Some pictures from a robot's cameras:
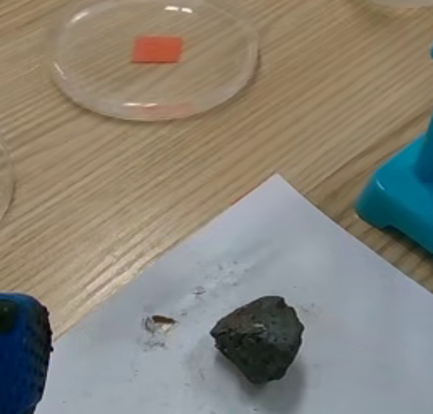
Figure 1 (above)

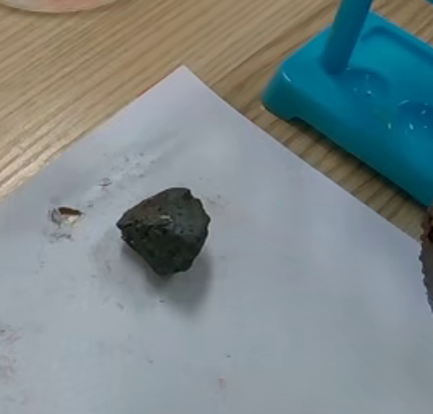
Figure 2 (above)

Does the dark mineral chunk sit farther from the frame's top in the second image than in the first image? no
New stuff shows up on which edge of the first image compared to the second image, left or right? left
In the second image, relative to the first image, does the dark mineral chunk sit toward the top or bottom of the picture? top
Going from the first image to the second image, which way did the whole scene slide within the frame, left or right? left
